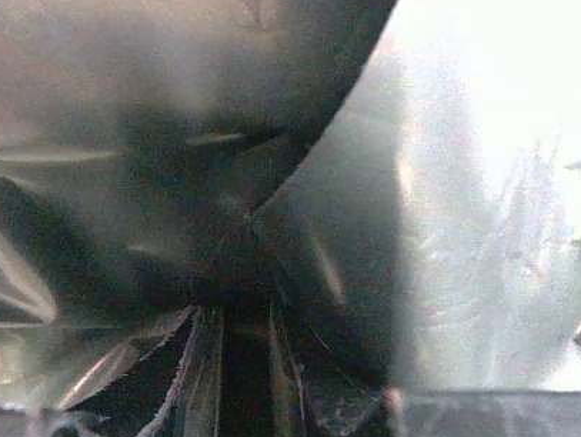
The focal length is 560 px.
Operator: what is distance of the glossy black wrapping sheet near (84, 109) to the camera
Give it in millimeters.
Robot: About 130 millimeters from the camera.
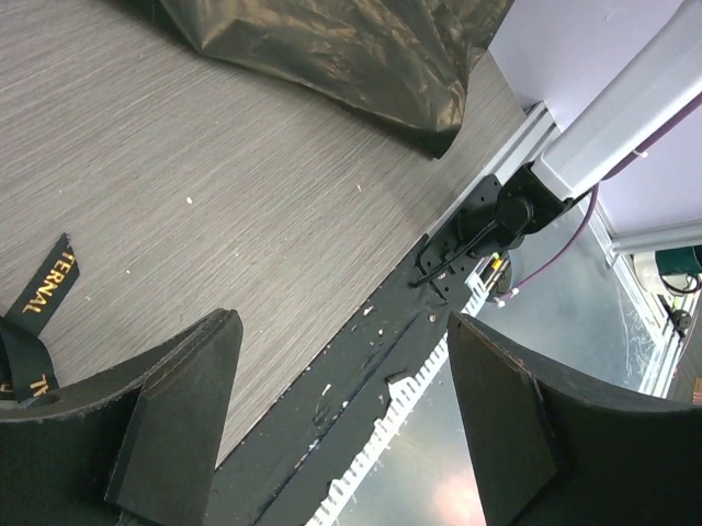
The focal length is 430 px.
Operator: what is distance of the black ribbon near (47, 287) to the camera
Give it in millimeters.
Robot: About 315 millimeters from the camera.
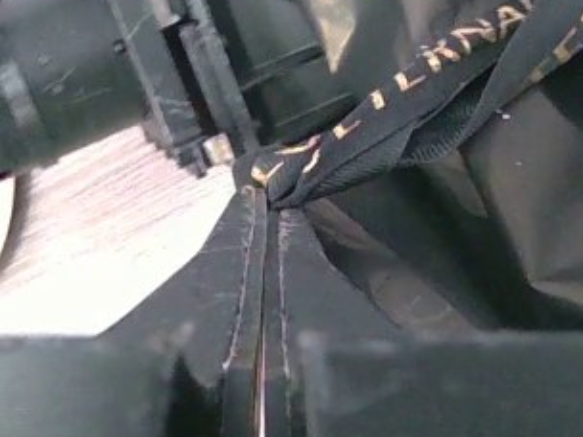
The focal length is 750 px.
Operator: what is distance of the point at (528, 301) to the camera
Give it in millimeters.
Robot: About 268 millimeters from the camera.
